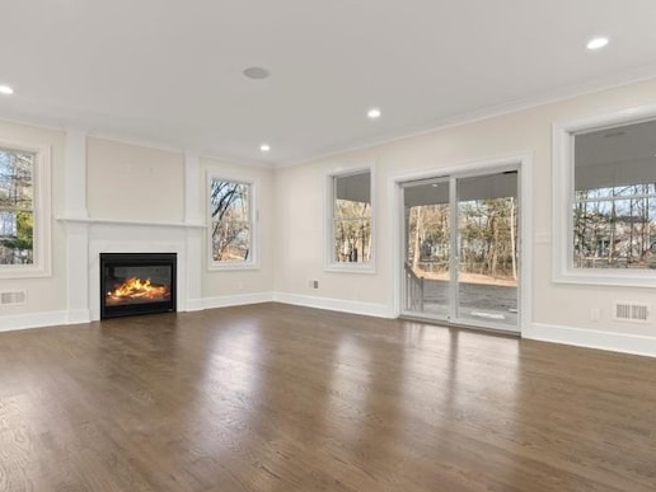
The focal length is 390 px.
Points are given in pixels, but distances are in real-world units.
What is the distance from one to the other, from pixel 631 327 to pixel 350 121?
413 cm

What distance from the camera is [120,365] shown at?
11.7 ft

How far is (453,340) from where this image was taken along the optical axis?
4.73 metres

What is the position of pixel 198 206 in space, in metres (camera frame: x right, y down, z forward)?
(-2.33, -0.70, 7.02)

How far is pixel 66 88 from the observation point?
14.0ft

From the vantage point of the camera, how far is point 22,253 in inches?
208

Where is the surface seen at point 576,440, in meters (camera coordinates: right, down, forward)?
(1.41, 1.11, 2.27)

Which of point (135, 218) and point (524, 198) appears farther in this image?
point (135, 218)

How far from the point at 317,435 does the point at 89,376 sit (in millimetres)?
2173

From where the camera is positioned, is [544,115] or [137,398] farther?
[544,115]

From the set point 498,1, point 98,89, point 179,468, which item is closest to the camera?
point 179,468

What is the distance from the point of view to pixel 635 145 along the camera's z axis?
4393mm

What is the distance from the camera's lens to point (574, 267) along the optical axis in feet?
15.4

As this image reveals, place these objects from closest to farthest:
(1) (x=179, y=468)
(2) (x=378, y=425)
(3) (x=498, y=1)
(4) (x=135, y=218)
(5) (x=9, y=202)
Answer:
(1) (x=179, y=468)
(2) (x=378, y=425)
(3) (x=498, y=1)
(5) (x=9, y=202)
(4) (x=135, y=218)

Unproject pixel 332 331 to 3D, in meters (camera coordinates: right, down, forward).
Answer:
(0.05, 1.14, 5.23)

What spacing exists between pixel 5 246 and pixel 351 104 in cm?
496

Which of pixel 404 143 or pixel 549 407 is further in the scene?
pixel 404 143

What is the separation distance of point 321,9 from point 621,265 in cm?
407

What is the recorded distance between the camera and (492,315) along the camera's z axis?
18.3 ft

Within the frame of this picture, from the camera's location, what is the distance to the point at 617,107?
4.37 metres

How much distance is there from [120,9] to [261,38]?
108 cm

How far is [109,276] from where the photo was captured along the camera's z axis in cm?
604

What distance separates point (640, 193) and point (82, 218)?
276 inches
